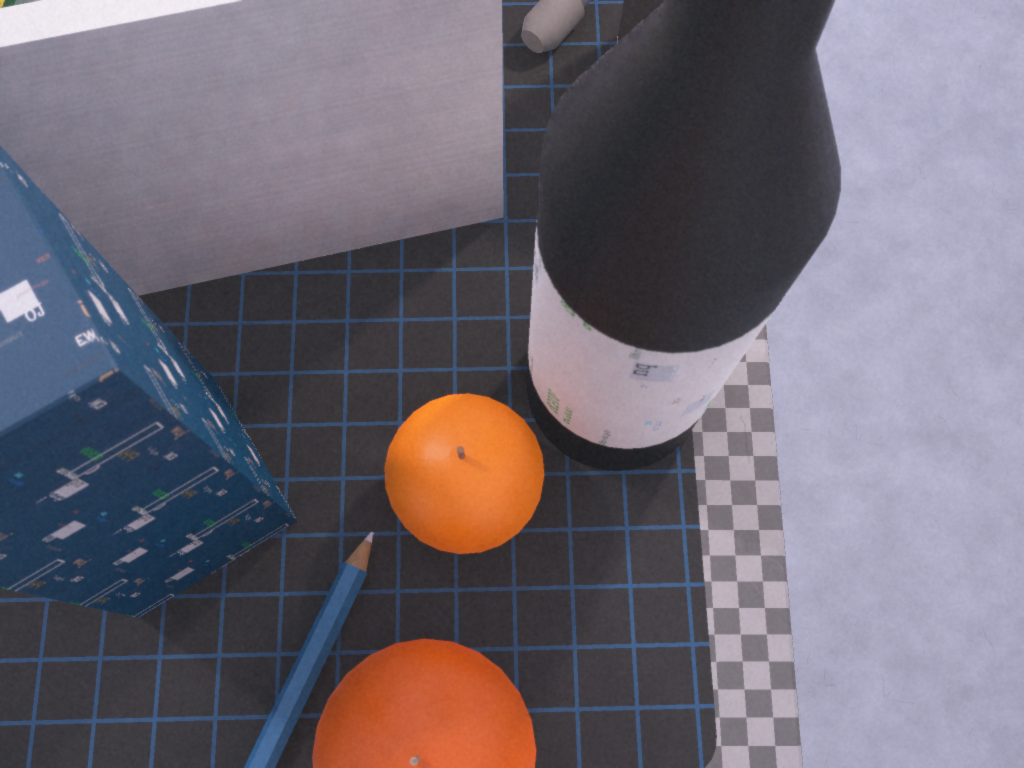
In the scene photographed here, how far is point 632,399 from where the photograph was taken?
319 millimetres

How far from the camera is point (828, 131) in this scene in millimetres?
227

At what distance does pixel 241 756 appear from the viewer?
0.383m

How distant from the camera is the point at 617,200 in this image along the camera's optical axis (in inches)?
8.94

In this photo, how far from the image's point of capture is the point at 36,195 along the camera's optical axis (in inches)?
9.95

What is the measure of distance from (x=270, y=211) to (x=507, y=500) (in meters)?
0.151

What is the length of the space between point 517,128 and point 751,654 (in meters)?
0.256

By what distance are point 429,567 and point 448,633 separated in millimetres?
27

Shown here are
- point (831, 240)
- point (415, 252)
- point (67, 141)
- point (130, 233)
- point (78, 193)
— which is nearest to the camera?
point (67, 141)

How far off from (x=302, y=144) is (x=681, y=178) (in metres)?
0.189

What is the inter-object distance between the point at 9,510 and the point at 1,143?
135mm

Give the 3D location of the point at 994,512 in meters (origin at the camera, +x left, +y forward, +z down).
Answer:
(-0.569, 1.173, 0.151)

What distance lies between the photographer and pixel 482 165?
1.328 ft

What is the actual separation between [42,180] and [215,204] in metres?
0.063

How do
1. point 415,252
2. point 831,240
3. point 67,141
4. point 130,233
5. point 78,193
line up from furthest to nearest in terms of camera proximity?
1. point 831,240
2. point 415,252
3. point 130,233
4. point 78,193
5. point 67,141

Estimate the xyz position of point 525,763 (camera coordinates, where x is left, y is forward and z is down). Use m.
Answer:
(-0.005, 0.334, 0.127)

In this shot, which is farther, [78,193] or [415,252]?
[415,252]

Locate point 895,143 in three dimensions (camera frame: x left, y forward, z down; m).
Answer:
(-0.509, 1.321, -0.319)

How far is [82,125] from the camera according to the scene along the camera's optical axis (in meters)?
0.321

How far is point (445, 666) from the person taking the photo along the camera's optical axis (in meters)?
0.336

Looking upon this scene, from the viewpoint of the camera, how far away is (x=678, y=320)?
25.1cm

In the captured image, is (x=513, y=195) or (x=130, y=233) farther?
(x=513, y=195)
